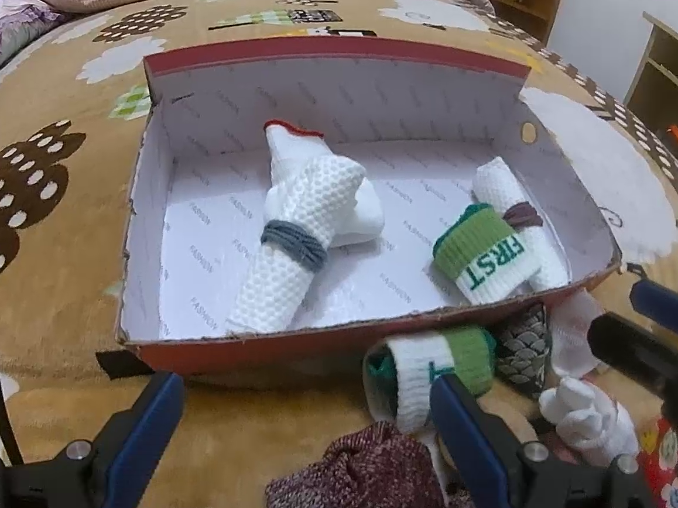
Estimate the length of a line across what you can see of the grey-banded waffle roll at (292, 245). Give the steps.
Real size: about 3.1 cm
Opposite edges: (263, 233), (324, 259)
Size in the image = sqrt((324 - 263)^2 + (259 - 233)^2) = 66 px
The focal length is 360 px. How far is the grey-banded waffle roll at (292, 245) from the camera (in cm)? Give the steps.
Distance = focal length * real size / size in the image = 360 * 3.1 / 66 = 16.9 cm
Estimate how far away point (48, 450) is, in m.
0.142
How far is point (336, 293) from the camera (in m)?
0.195
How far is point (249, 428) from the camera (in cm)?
16.1
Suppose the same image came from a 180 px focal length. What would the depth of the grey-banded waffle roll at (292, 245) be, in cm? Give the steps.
Distance = focal length * real size / size in the image = 180 * 3.1 / 66 = 8.5 cm
